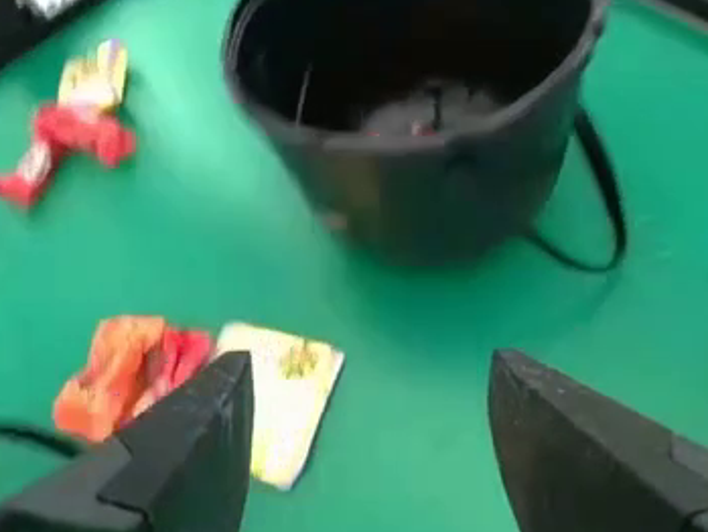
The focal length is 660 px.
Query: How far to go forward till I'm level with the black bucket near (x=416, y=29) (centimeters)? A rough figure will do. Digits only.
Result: 33
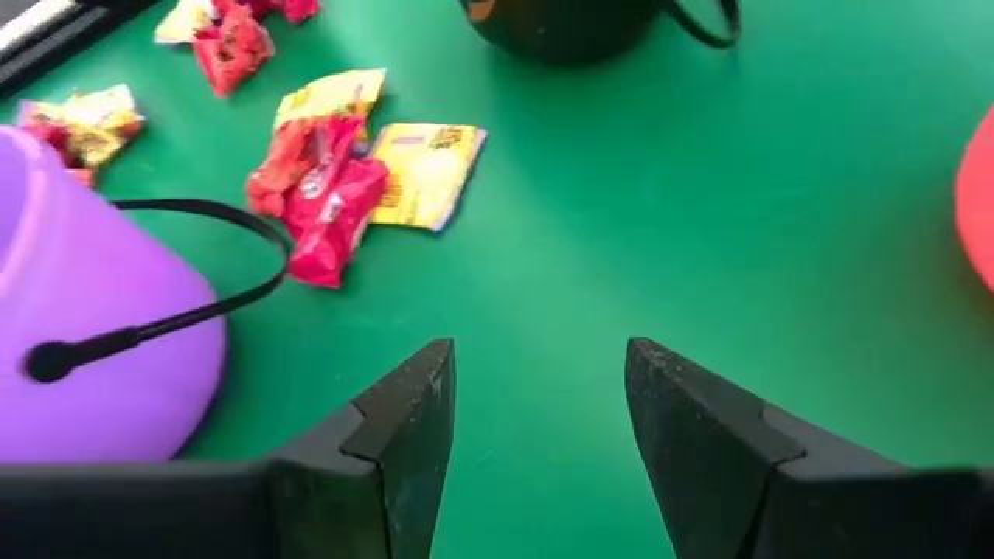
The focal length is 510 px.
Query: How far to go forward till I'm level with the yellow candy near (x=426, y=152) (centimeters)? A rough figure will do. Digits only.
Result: 23
